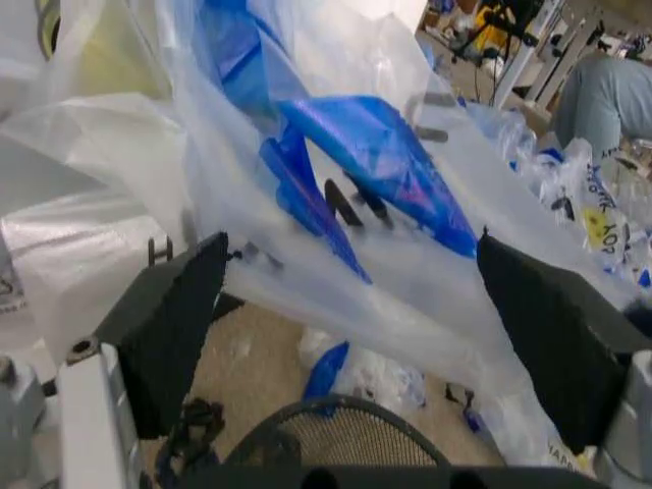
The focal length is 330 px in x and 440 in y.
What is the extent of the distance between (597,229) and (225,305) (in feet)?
2.88

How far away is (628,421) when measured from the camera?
2.66 inches

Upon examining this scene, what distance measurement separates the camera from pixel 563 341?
81 millimetres

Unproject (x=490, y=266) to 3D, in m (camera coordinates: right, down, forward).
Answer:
(0.057, 0.005, 0.113)

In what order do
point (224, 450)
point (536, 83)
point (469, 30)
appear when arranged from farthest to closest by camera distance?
1. point (469, 30)
2. point (536, 83)
3. point (224, 450)

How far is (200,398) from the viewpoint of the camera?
479 millimetres

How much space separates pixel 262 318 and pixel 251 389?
11.0 centimetres

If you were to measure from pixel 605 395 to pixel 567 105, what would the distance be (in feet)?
5.22

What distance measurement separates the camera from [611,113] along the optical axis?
1.19m

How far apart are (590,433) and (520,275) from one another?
3.5 centimetres

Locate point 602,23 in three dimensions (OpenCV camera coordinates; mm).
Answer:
(1678, -1000, 1987)

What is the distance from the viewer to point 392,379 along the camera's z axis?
55.6 centimetres

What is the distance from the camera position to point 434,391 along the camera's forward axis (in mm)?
651

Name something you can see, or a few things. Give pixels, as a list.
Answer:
- bin [337, 434]
- bag [409, 275]

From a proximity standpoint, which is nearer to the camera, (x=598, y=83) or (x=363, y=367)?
(x=363, y=367)

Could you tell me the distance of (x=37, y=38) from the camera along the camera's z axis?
17.9cm

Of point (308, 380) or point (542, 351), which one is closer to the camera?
point (542, 351)

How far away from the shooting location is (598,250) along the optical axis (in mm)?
783
